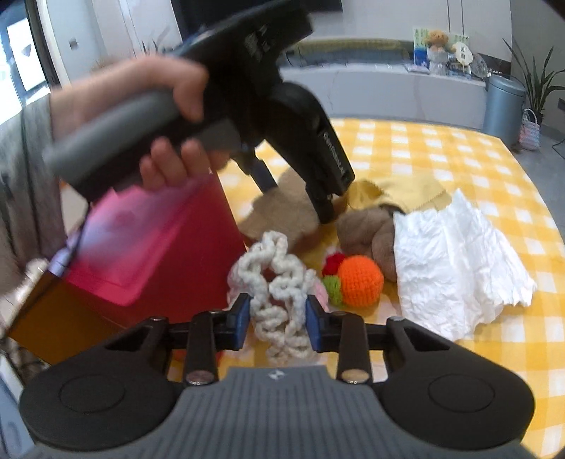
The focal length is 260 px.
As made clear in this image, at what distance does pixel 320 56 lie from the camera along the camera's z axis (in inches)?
59.45

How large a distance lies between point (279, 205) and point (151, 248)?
14.3 centimetres

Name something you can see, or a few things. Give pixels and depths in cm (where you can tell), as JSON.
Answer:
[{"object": "yellow checked tablecloth", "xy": [441, 148], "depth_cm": 37.5}, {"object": "orange box", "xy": [53, 325]}, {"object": "crumpled white paper towel", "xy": [456, 261], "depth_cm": 18.6}, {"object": "red bin", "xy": [148, 247], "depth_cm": 14.7}, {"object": "yellow cloth", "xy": [406, 187], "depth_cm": 23.2}, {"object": "orange crochet ball", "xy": [360, 281], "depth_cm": 20.6}]

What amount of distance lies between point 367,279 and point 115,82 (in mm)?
223

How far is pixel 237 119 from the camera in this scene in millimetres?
156

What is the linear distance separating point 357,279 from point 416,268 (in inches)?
2.02

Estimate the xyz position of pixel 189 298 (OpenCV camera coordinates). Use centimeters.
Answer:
(-6.1, 4.2, 17.0)

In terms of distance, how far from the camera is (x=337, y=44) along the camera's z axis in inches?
55.28

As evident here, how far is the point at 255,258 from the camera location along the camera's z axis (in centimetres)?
13.3

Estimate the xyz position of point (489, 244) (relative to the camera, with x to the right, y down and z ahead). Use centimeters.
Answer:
(20.6, 0.7, 19.9)

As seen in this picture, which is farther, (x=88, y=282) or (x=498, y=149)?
(x=498, y=149)

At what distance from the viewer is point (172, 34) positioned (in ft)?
5.126

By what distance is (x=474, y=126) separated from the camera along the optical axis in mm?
1222

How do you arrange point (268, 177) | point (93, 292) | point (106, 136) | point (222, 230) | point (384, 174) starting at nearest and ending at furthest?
point (106, 136) < point (93, 292) < point (222, 230) < point (268, 177) < point (384, 174)

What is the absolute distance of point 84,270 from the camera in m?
0.146

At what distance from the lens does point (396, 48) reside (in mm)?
1287

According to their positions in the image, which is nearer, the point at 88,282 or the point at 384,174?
the point at 88,282

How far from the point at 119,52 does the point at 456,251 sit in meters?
2.968
